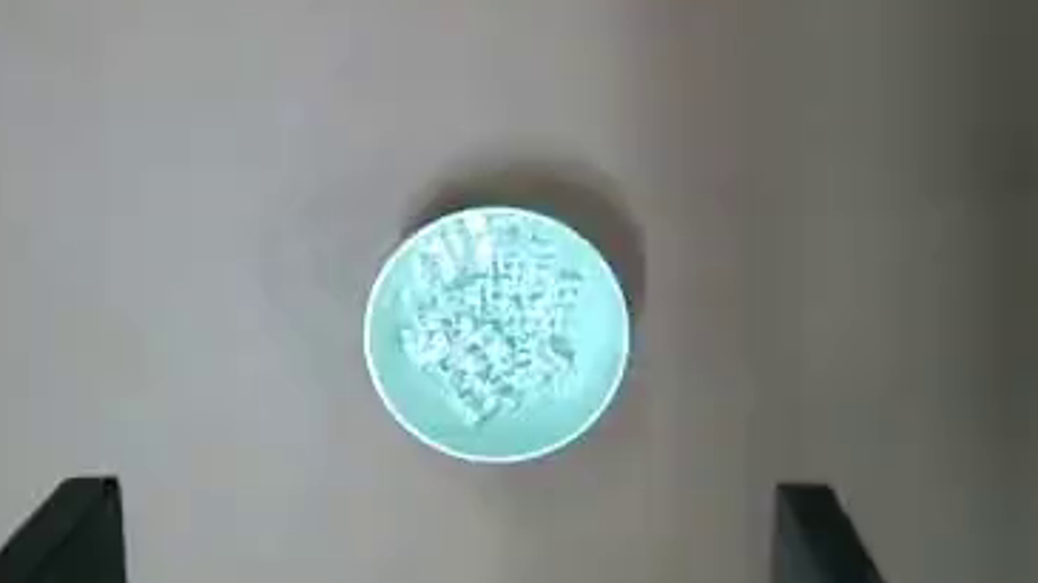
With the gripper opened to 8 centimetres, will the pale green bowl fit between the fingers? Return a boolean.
False
